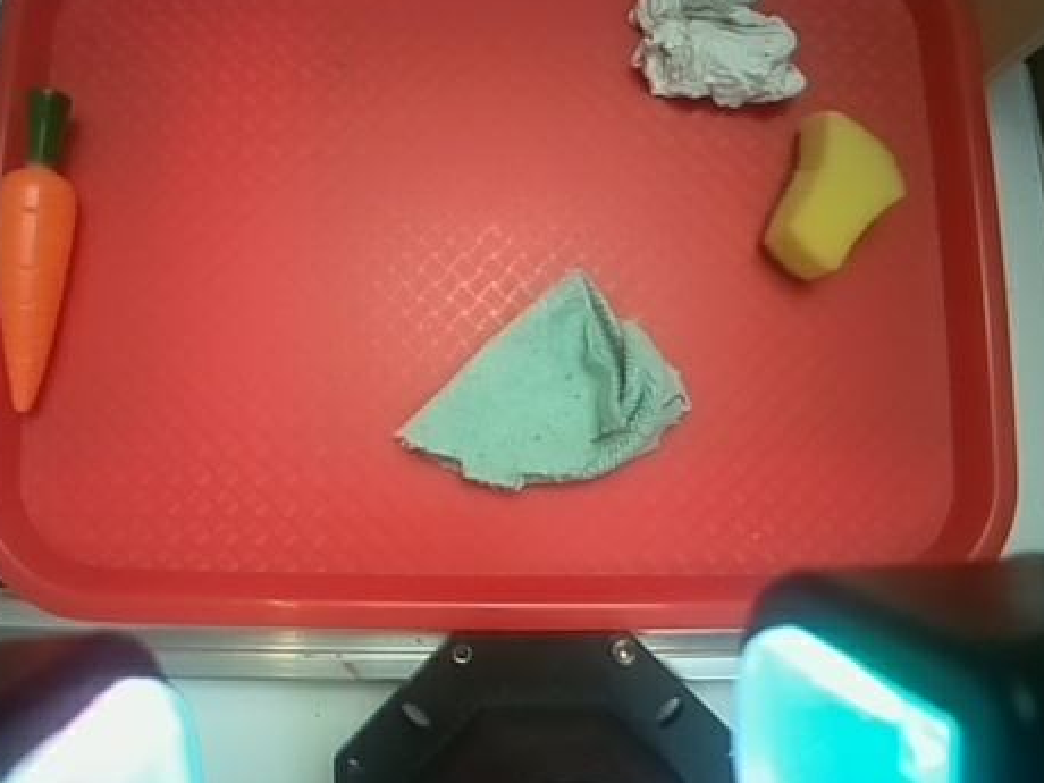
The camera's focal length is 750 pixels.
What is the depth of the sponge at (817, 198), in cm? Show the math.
Real size ≈ 6.1 cm
Edge pixels: (768, 253), (874, 135)
Size in pixels = √((874 − 768)² + (253 − 135)²) = 159 px
Distance = focal length × real size ÷ size in pixels = 750 × 6.1 ÷ 159 = 28.8 cm
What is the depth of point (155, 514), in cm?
29.3
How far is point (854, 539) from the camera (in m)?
0.30
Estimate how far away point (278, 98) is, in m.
0.31
